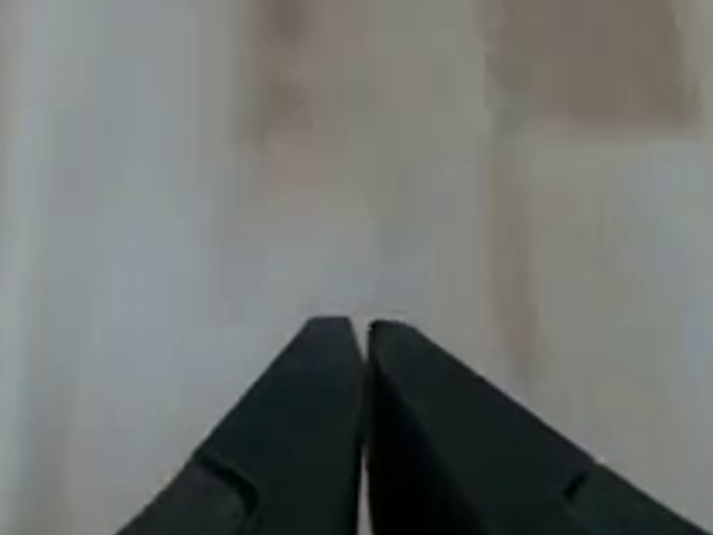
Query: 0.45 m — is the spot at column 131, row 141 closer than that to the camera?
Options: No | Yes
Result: Yes
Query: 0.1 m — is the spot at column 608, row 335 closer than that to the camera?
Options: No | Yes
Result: No
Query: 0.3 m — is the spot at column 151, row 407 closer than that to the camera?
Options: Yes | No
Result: Yes
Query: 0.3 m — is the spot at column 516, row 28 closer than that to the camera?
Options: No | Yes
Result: Yes
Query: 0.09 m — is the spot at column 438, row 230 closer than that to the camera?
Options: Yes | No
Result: No
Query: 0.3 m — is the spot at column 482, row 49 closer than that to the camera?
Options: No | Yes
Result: Yes
